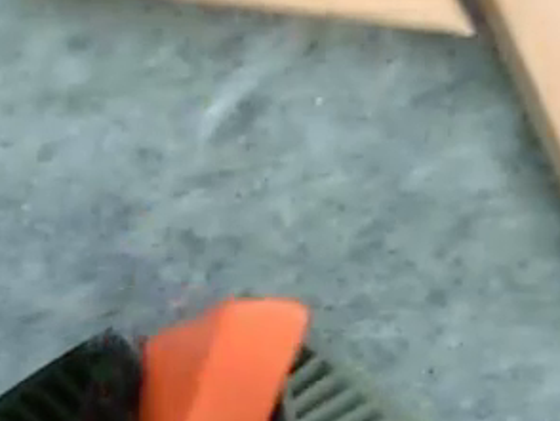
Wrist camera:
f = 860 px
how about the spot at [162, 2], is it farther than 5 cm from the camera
Yes.
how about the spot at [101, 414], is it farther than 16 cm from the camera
No.
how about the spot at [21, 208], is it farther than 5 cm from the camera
Yes.
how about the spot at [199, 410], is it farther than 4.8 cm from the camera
Yes.
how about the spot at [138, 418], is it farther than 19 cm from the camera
No.
